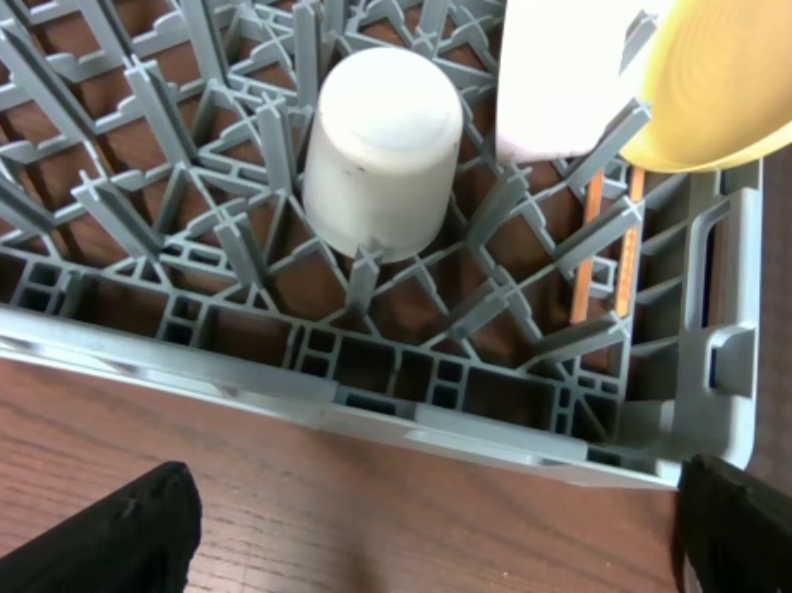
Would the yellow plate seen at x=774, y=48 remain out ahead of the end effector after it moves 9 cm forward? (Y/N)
Y

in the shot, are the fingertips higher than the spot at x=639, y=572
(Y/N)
Y.

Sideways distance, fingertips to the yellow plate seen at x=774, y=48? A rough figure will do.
About 6 in to the right.

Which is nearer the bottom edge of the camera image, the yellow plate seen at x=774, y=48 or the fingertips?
The fingertips are closer to the bottom edge than the yellow plate seen at x=774, y=48.

